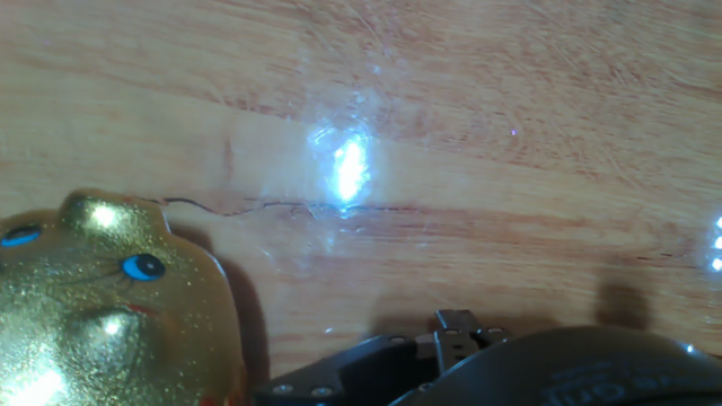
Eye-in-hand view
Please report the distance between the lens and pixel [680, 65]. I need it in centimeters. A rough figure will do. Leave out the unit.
27
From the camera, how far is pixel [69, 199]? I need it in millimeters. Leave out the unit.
193
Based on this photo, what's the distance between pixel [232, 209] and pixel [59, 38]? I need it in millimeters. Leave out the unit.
128
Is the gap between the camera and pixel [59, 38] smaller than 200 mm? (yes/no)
No
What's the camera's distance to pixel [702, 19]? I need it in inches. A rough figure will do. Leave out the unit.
11
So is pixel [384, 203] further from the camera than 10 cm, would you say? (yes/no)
Yes
